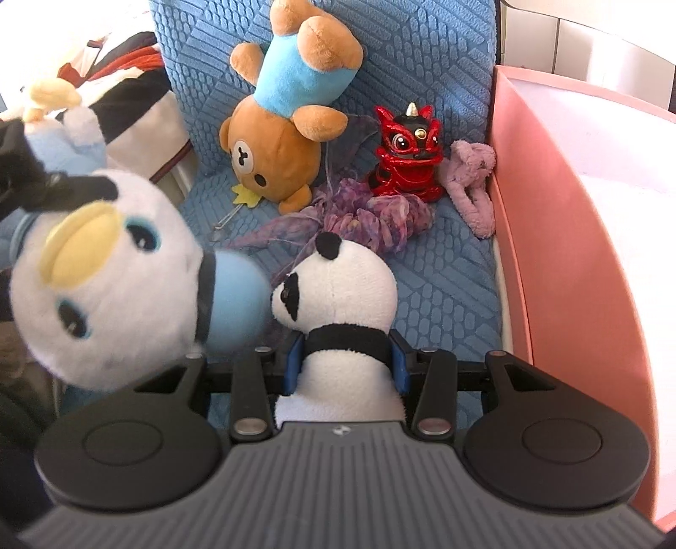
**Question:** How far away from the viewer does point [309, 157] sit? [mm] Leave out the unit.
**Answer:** 273

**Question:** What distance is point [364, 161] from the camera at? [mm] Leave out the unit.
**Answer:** 295

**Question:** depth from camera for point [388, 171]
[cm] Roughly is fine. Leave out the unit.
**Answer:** 27

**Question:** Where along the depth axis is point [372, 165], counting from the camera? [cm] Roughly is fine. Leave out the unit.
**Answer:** 29

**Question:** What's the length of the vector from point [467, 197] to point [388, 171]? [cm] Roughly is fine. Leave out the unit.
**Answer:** 7

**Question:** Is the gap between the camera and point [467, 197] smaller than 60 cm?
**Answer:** yes

